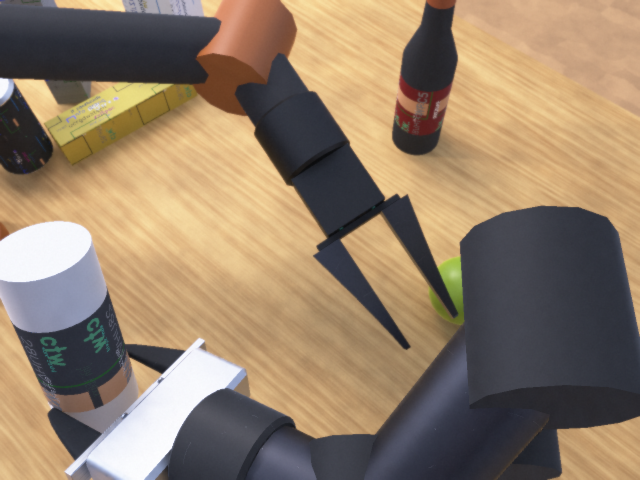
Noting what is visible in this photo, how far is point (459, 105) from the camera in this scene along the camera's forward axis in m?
0.821

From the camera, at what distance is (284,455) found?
35.3 centimetres

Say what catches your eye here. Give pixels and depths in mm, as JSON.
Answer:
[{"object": "bottle", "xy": [67, 322], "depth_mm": 376}]

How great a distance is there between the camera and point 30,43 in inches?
20.07

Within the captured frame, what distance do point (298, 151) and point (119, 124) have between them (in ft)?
1.117

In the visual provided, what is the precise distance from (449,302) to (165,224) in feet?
1.181

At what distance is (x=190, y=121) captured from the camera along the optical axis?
2.673 ft

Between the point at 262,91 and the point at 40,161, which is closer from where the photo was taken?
the point at 262,91

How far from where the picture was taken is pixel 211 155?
787 mm

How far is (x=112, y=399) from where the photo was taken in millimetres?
427

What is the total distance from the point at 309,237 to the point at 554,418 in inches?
17.87

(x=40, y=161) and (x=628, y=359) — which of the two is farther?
(x=40, y=161)

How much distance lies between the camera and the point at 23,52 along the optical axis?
51.0 centimetres

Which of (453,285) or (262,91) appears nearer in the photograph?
(262,91)

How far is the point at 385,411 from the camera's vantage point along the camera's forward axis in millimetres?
628

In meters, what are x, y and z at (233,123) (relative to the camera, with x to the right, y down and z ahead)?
(-0.113, -0.152, 0.812)

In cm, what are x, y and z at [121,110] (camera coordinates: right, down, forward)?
(-24.6, -16.0, 77.2)

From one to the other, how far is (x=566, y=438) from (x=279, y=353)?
0.980ft
